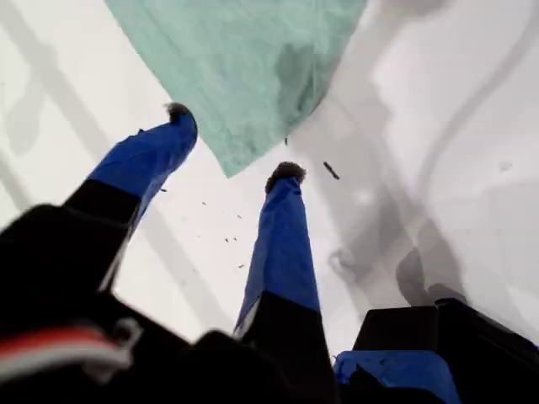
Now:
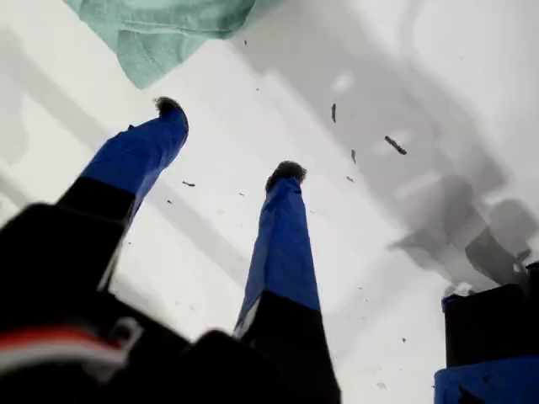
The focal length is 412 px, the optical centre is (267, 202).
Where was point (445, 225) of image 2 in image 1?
[378, 245]
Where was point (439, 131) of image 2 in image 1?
[375, 155]
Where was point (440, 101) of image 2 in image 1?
[376, 128]
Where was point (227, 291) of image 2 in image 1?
[178, 306]
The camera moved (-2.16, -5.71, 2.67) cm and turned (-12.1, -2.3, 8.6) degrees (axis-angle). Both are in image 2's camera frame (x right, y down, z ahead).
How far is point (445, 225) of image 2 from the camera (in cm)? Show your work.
In image 1: (378, 245)
Lens distortion: small
With the camera's turn undone = (378, 245) rotated by (12.1, 2.3, -8.6) degrees = (395, 139)
Parallax in y = 139 - 225 = -86 px
Pixels from centre = 139 - 202 = -63 px
Depth = (focal length × move down - pixels from centre × move ahead) / parallax = (412 × (-5.71) - (-63) × 2.67) / (-86) = (-2352.52 - (-168.21)) / (-86) = -2184.31 / (-86) = 25.4 cm
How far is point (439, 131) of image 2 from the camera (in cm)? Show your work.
In image 1: (375, 155)
Lens distortion: small
With the camera's turn undone = (375, 155) rotated by (12.1, 2.3, -8.6) degrees = (383, 44)
Parallax in y = 44 - 131 = -87 px
Pixels from centre = 44 - 202 = -158 px
Depth = (focal length × move down - pixels from centre × move ahead) / parallax = (412 × (-5.71) - (-158) × 2.67) / (-87) = (-2352.52 - (-421.86)) / (-87) = -1930.66 / (-87) = 22.2 cm
